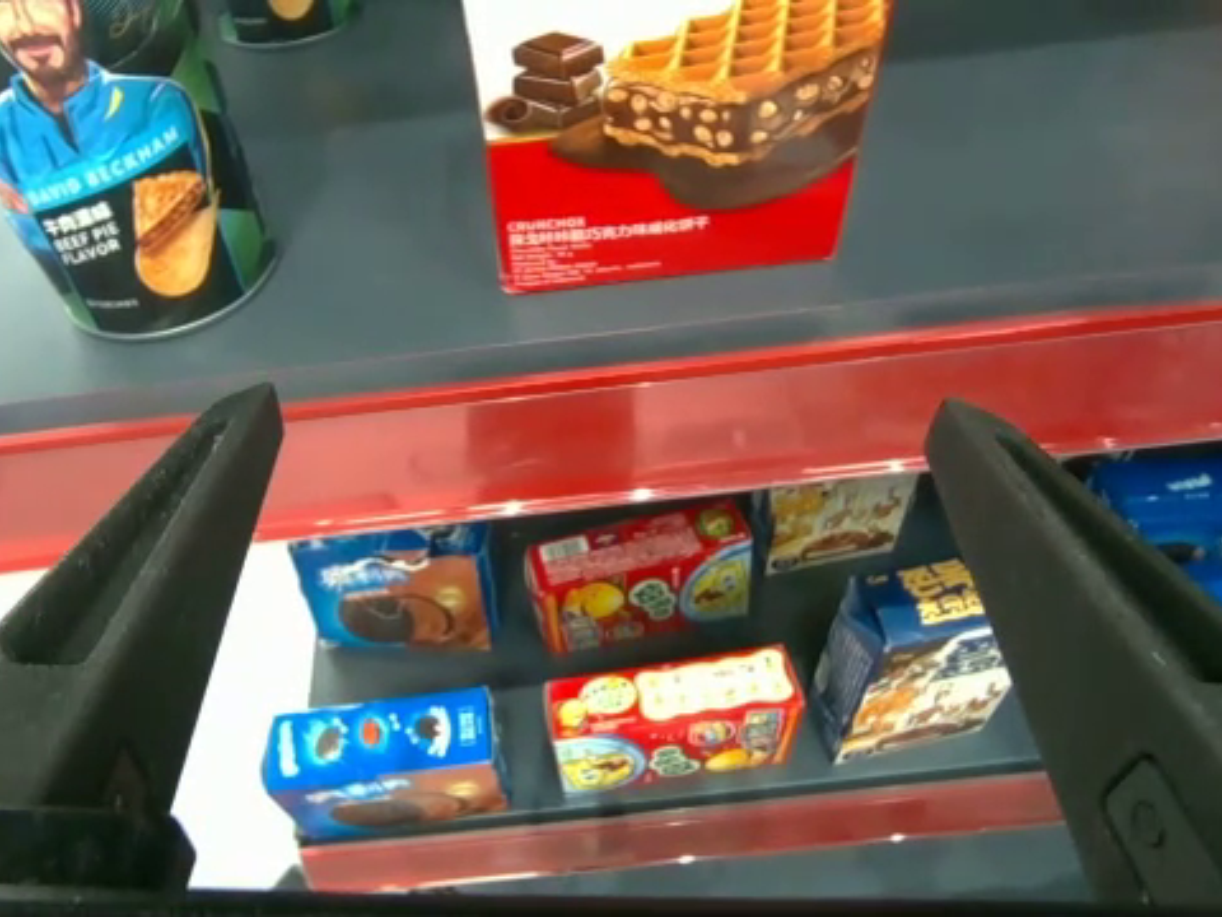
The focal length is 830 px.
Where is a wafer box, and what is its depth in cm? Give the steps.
Position in the image: (675, 110)
Endpoints: (487, 146), (856, 146)
Size in the image = 856 - 487 = 369 px
Real size: about 9.3 cm
Depth = focal length * real size / size in the image = 830 * 9.3 / 369 = 20.9 cm
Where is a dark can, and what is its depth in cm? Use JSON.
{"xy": [70, 87], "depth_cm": 18.9}
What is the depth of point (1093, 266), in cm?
22.5
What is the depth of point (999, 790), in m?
0.500
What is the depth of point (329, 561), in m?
0.536
